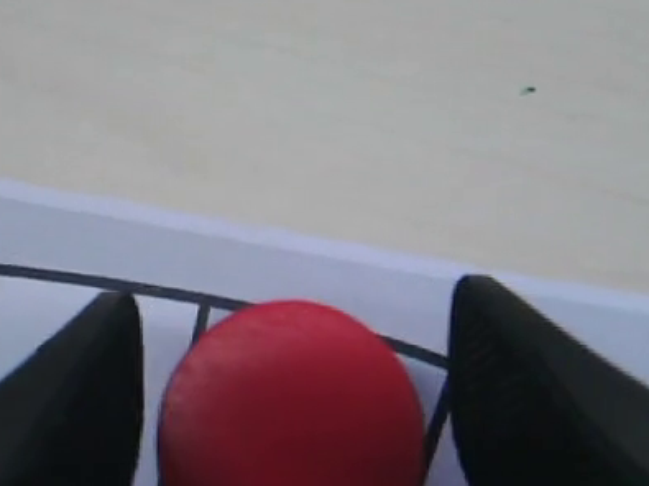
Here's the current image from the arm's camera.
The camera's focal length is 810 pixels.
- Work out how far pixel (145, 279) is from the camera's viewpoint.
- Seen from the camera, pixel (145, 279) lies at a depth of 0.165 m.
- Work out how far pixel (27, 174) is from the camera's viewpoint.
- Seen from the camera, pixel (27, 174) lies at a depth of 0.171 m.
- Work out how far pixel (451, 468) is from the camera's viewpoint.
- Seen from the camera, pixel (451, 468) lies at a depth of 0.156 m.
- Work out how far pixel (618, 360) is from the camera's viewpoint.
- Seen from the camera, pixel (618, 360) lies at a depth of 0.160 m.
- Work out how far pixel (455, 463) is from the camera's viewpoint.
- Seen from the camera, pixel (455, 463) lies at a depth of 0.156 m.
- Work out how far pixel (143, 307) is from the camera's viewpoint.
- Seen from the camera, pixel (143, 307) lies at a depth of 0.164 m.
